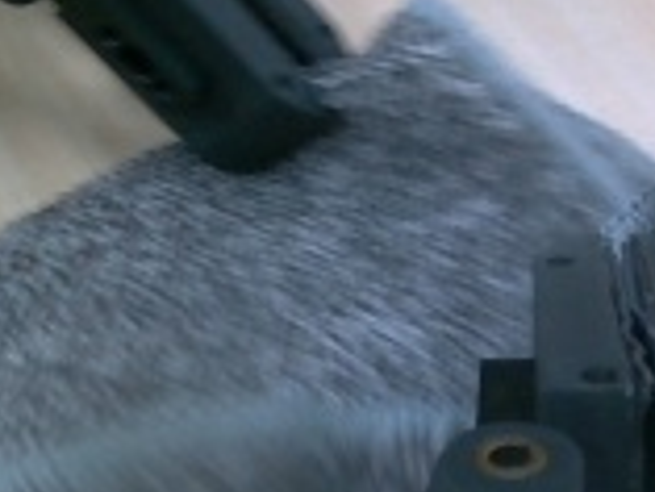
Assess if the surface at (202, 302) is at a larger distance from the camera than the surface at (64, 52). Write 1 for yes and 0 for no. 0
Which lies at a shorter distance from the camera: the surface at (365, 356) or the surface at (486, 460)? The surface at (486, 460).
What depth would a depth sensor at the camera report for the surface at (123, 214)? 5.9 in.
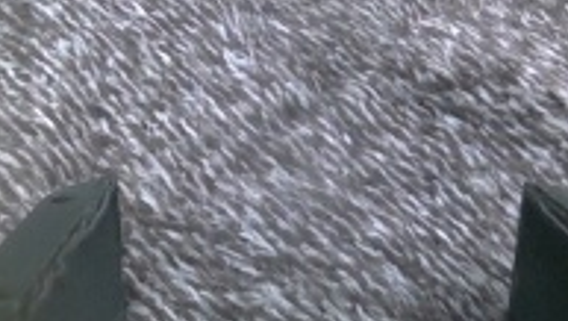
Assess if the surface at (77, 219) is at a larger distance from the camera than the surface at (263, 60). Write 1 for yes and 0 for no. 0
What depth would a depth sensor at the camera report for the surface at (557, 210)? 3.5 in.
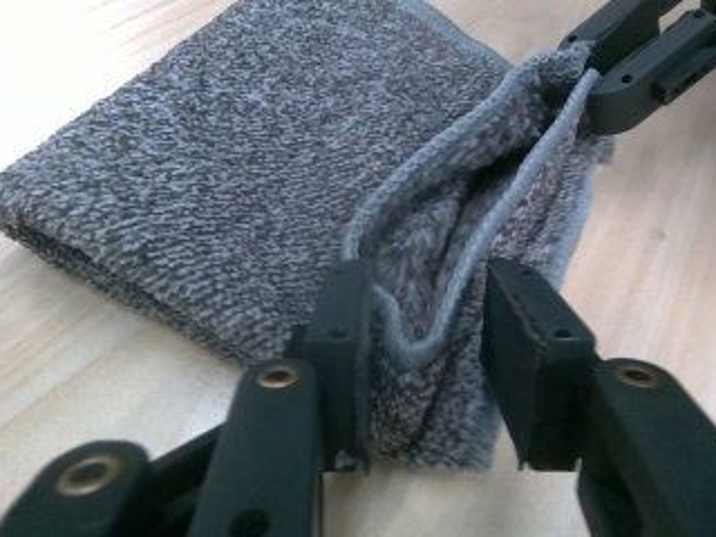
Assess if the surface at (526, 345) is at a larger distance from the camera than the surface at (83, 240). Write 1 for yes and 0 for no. 0
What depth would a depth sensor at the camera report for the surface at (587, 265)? 6.1 in.
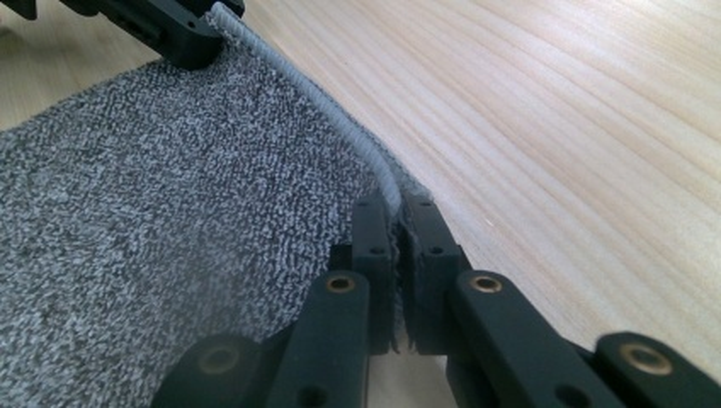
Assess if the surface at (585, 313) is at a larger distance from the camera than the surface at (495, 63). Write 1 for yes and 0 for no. 0
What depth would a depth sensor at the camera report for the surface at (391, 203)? 3.9 in.
